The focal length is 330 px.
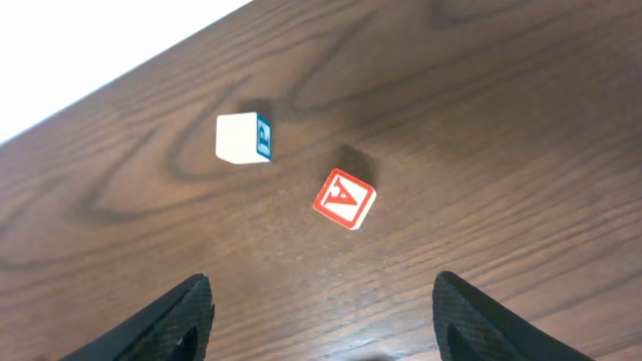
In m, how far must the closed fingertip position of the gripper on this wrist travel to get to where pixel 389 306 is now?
0.143

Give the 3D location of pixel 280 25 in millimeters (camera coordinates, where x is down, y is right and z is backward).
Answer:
(-127, -31, -268)

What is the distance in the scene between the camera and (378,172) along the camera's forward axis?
0.764 ft

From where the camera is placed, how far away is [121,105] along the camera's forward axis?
0.295 m

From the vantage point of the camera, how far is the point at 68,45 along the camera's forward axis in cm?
27.3

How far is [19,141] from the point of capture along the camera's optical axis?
1.047 ft

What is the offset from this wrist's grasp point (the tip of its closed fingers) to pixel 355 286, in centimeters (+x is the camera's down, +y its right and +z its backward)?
(4.0, 2.6, -13.1)

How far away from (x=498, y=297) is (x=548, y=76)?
14.9 centimetres

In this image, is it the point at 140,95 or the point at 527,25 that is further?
the point at 140,95

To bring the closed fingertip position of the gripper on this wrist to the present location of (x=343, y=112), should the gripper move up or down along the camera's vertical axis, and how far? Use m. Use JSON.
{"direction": "up", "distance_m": 0.085}

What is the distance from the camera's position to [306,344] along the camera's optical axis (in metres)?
0.228

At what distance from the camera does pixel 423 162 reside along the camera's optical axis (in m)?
0.227

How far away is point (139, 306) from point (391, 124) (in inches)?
9.66

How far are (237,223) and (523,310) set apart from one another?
203mm

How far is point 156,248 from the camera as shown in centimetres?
26.6

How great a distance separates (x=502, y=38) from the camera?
8.88 inches

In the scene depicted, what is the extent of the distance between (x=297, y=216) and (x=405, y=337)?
0.110m

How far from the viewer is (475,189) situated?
0.217 m

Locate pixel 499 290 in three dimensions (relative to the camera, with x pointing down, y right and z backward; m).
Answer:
(0.071, 0.115, -0.205)

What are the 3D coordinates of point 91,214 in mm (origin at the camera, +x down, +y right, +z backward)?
(31, -200, -286)

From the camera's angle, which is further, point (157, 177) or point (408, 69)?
point (157, 177)

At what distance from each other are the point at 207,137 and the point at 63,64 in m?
0.152

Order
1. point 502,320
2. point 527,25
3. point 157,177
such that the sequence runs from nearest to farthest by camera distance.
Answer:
point 502,320
point 527,25
point 157,177

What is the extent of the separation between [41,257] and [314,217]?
25.7 cm

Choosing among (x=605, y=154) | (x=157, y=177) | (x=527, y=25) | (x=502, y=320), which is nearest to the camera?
(x=502, y=320)

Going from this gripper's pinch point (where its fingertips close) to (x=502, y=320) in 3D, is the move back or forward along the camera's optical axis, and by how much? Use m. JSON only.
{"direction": "back", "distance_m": 0.032}

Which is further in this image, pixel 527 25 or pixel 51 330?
pixel 51 330
